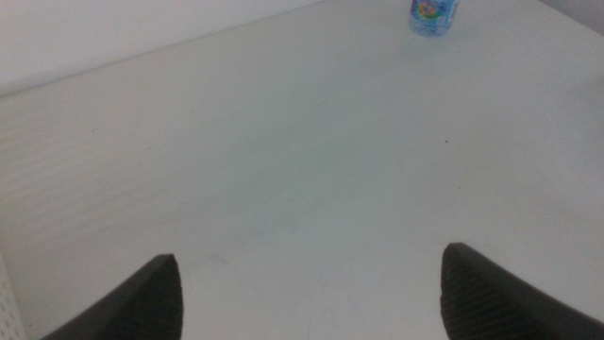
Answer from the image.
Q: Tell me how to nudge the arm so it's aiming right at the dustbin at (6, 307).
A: left: 25.6 centimeters / down: 16.7 centimeters
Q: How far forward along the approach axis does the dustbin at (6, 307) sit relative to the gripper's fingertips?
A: 19.8 centimeters
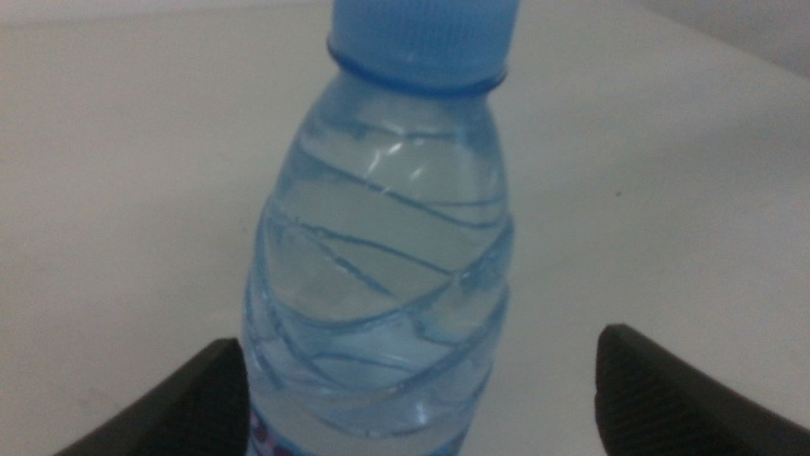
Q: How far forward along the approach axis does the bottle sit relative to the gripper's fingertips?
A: 16.0 centimeters
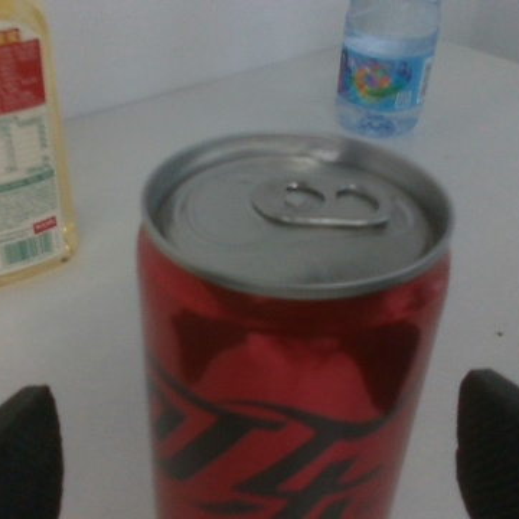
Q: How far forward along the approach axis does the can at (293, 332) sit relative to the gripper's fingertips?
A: 2.9 centimeters
